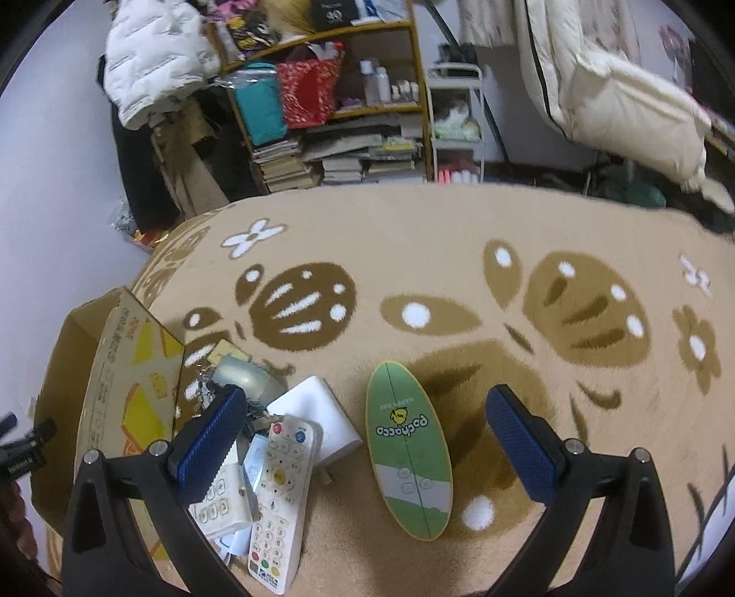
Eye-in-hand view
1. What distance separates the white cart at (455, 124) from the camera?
82.2 centimetres
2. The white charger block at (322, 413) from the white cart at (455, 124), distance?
101.4 centimetres
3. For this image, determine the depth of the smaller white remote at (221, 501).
14.4 centimetres
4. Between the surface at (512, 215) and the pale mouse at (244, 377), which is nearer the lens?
the pale mouse at (244, 377)
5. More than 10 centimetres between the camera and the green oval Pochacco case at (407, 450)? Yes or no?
yes
